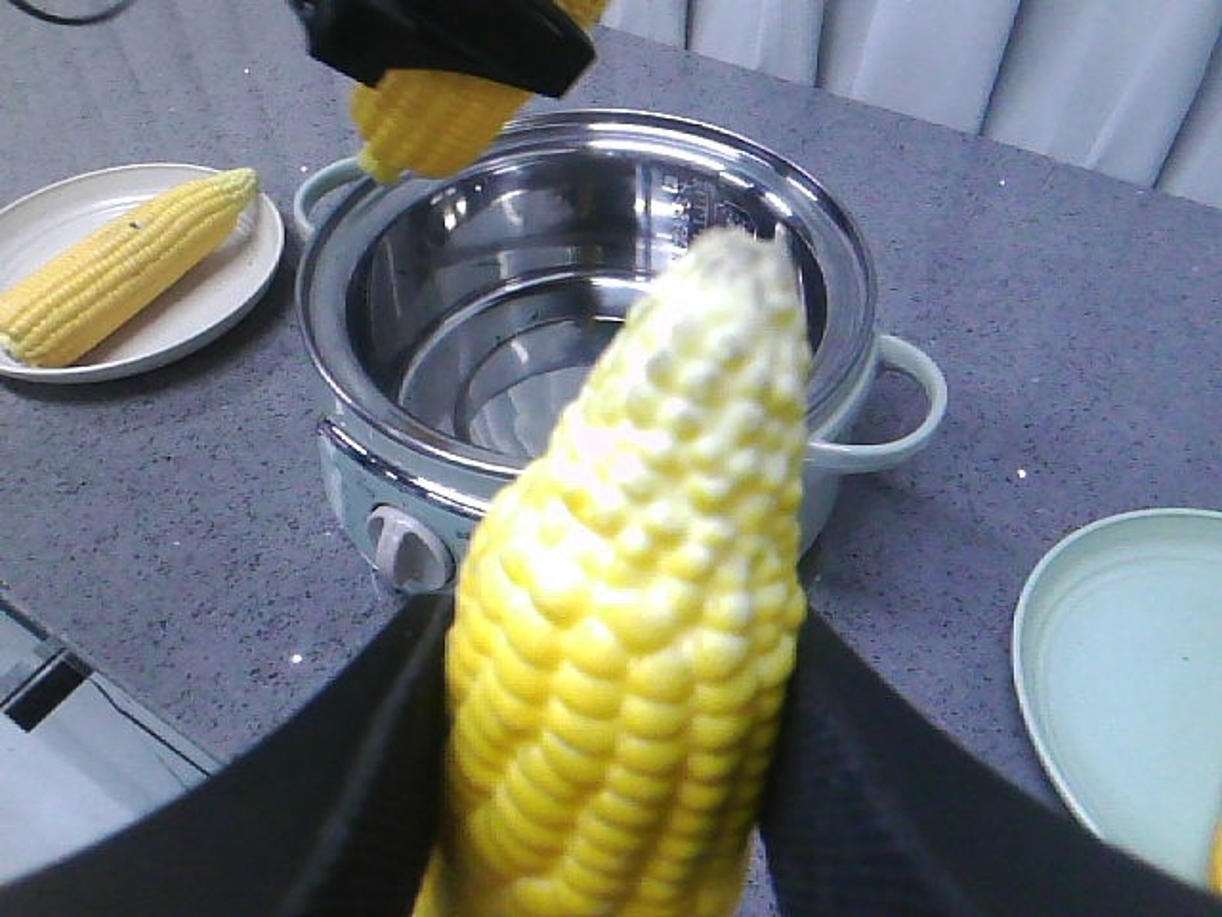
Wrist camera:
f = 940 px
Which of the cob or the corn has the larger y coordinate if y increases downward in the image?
the corn
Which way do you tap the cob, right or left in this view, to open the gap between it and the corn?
right
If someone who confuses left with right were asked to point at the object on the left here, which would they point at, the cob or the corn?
the cob
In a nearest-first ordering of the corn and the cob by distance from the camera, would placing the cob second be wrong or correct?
wrong
